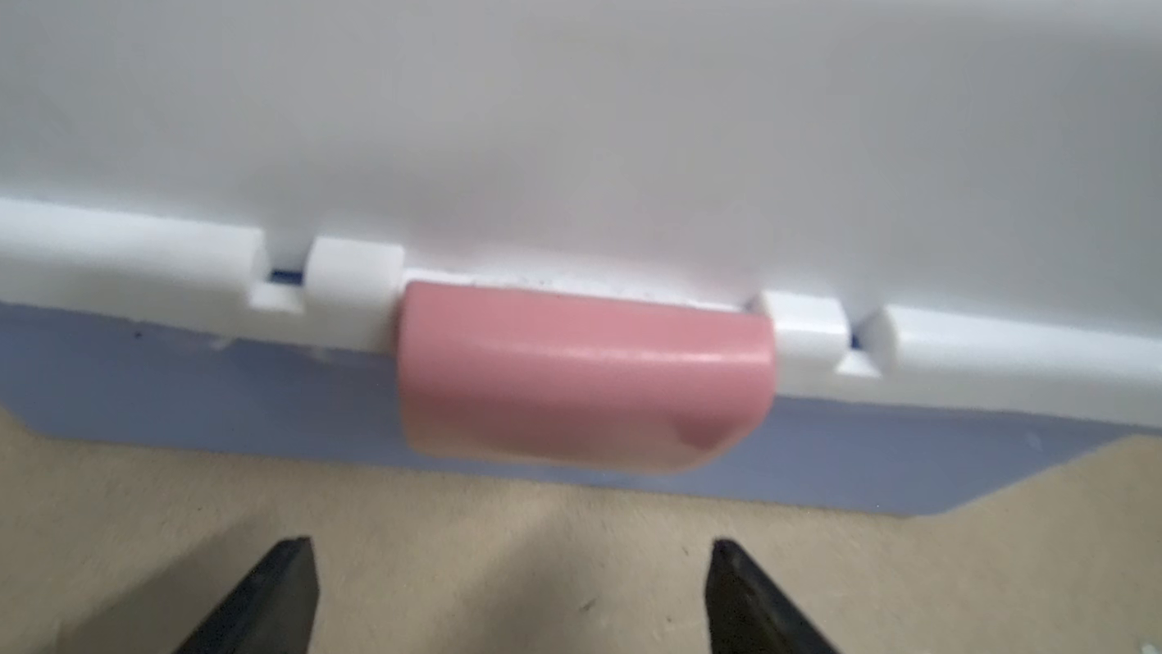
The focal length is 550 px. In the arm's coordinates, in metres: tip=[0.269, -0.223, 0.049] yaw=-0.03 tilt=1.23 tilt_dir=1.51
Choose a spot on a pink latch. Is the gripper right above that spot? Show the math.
Pink latch: at (584, 377)
Where the gripper would land: (485, 628)
Error right in the picture ≈ 0.006 m
Error up in the picture ≈ 0.008 m
Picture right, in the arm's axes = (cos(yaw), sin(yaw)) = (cos(-0.03), sin(-0.03)) = (1.000, -0.030)
Picture up, in the arm's axes = (-sin(yaw), cos(yaw)) = (0.030, 1.000)
Move = error right * picture right + error up * picture up = 0.006 * (1.000, -0.030) + 0.008 * (0.030, 1.000) = (0.006, 0.008) m
Target = tip + move = (0.269, -0.223) + (0.006, 0.008) = (0.275, -0.215) m
Length of the move = sqrt(0.006^2 + 0.008^2) = 0.010 m
Lined up (within 0.02 m)? 0.010 < 0.02, so yes
